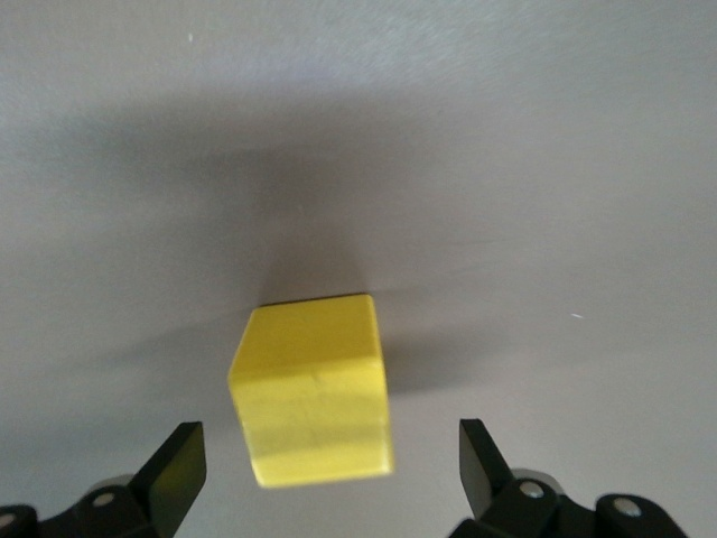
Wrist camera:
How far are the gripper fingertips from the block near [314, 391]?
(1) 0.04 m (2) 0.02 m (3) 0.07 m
1
